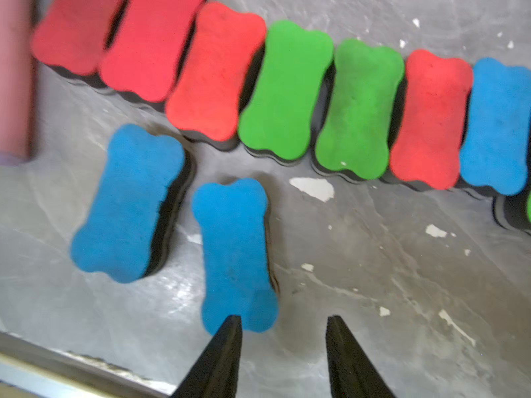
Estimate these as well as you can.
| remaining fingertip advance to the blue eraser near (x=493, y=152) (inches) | 2.3 |
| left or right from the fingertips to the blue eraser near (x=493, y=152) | right |
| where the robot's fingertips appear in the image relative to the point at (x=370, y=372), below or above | above |
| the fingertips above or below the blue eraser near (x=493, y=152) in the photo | below |
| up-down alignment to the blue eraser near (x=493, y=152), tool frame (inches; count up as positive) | 2.2 |
